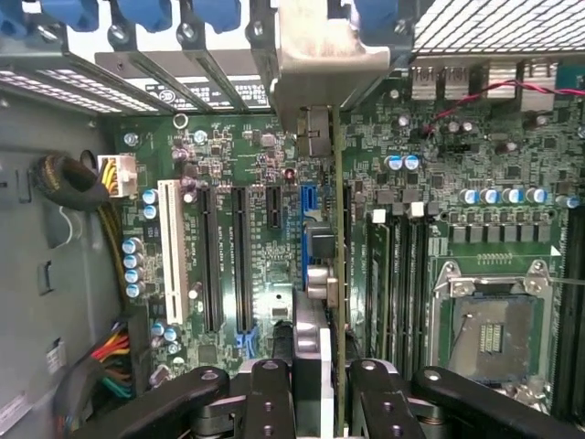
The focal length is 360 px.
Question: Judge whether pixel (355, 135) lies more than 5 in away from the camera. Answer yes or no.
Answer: Yes.

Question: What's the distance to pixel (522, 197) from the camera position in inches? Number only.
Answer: 8.3

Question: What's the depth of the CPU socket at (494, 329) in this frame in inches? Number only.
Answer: 9.0

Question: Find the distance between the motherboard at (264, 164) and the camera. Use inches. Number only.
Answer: 8.5

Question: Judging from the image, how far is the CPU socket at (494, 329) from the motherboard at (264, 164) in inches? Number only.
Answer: 7.1

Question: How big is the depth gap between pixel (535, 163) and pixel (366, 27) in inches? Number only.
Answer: 4.5

